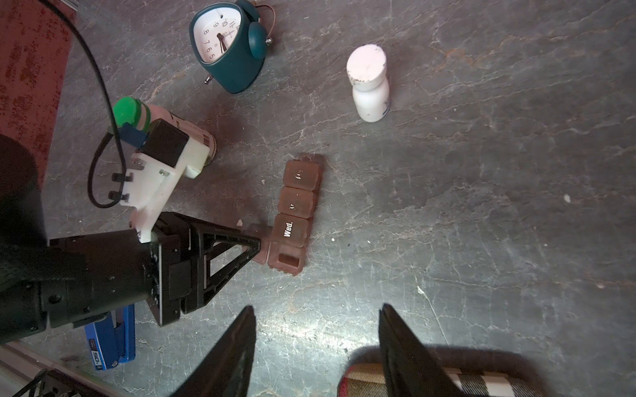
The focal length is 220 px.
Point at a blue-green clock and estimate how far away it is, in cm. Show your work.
Pixel: (228, 35)
Endpoints: (197, 60), (265, 31)
Apparent size = sqrt((265 - 197)**2 + (60 - 31)**2) = 74 px
True size ~ 8.8 cm
Distance from the camera = focal length * true size / apparent size = 220 * 8.8 / 74 = 26.2 cm
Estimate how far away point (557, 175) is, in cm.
18.8
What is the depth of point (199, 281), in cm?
18.5
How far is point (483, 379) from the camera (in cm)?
16.9
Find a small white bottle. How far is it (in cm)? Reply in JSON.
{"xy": [367, 60], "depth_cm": 18.1}
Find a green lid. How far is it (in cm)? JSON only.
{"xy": [127, 109], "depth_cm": 22.4}
